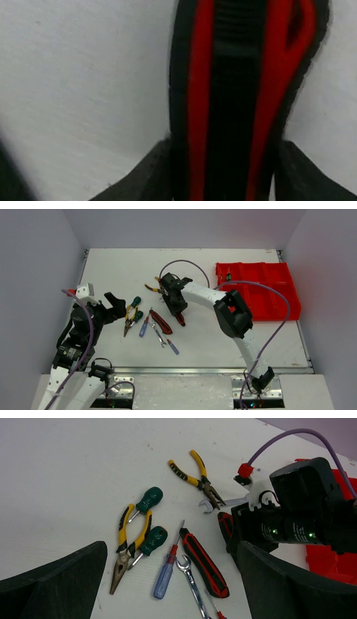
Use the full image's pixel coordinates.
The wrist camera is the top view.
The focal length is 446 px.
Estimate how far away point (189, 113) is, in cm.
12.4
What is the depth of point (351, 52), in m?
0.133
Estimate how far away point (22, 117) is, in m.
0.144
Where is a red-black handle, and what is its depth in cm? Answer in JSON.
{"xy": [239, 35], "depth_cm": 11.3}
